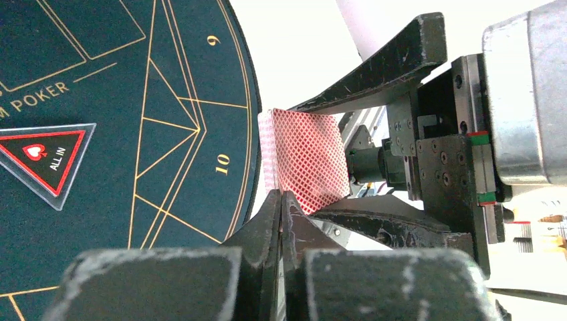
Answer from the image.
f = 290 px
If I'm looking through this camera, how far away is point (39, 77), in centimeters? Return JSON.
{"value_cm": 21.6}
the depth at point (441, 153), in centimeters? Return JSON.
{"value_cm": 13.5}
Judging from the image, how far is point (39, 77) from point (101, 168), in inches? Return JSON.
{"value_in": 3.2}
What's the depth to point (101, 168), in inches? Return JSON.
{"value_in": 9.4}
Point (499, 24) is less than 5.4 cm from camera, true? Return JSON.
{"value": false}
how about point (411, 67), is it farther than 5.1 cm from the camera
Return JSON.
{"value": true}
